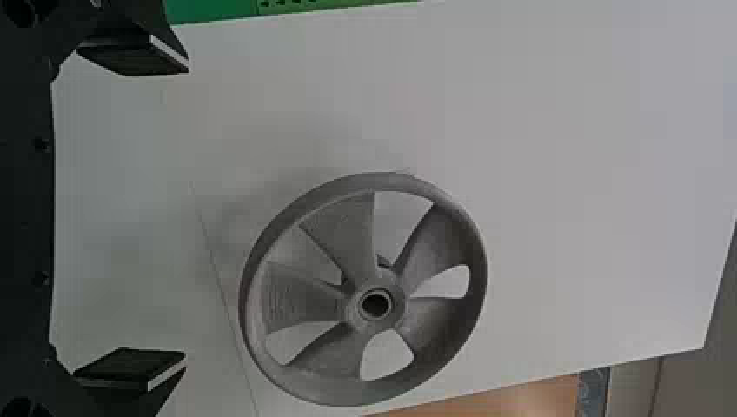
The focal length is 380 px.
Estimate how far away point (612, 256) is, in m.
0.58
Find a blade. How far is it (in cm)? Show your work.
Pixel: (299, 299)
Edges: (263, 297), (343, 297)
Size in pixels = 343 - 263 = 80 px
True size ≈ 8.6 cm
Distance from the camera = focal length * true size / size in pixels = 380 * 8.6 / 80 = 40.9 cm
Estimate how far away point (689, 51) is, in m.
0.48
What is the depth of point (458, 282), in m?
0.56
